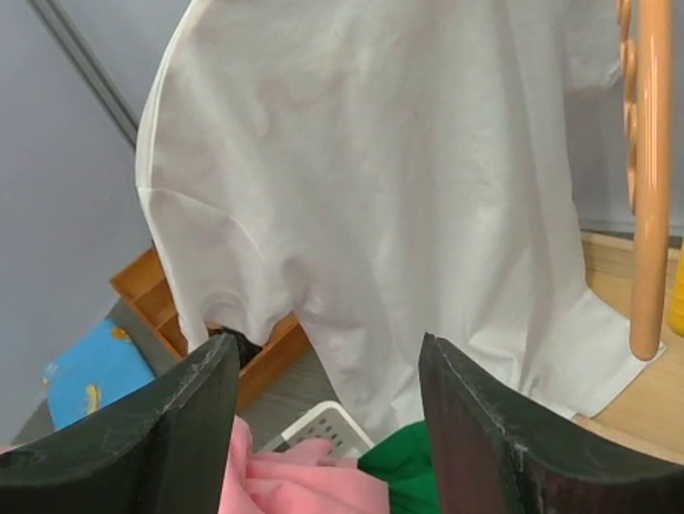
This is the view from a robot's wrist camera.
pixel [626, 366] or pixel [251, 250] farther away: pixel [626, 366]
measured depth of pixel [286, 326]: 31 inches
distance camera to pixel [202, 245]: 17 inches
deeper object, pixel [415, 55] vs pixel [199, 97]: pixel [415, 55]
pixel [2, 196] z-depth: 34 inches
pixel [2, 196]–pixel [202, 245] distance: 23 inches
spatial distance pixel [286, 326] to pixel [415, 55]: 17 inches
